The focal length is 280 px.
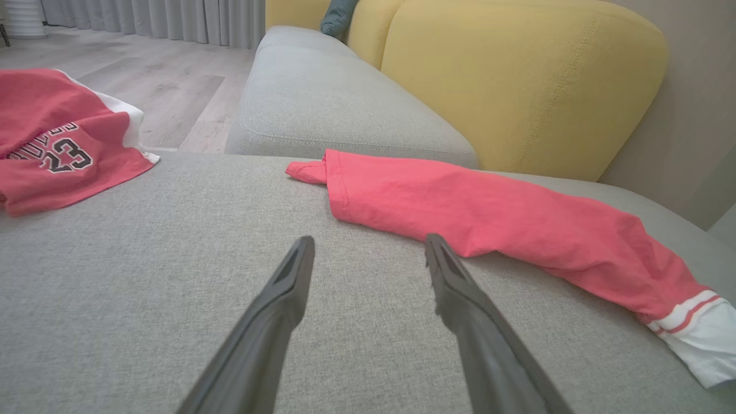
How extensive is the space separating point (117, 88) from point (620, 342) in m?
2.14

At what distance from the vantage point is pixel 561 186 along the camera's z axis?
1.553ft

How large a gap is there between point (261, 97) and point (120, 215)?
0.48 m

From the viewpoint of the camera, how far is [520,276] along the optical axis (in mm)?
244

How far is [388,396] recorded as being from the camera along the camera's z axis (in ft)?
0.50

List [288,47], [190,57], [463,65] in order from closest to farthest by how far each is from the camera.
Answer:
[463,65] → [288,47] → [190,57]

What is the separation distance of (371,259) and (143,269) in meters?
0.16

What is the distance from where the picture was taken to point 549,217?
0.817 ft

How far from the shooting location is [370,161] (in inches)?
12.76

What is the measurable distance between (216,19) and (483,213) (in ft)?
12.28

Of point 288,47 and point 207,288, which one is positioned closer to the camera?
point 207,288

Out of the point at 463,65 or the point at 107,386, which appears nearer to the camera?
the point at 107,386

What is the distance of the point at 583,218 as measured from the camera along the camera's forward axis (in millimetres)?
280

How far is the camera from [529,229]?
0.24 metres

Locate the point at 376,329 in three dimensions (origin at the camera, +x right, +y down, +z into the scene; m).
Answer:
(0.006, 0.071, 0.181)

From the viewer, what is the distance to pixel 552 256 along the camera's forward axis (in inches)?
8.89

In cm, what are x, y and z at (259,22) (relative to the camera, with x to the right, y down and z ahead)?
(-116.9, -213.7, 297.8)
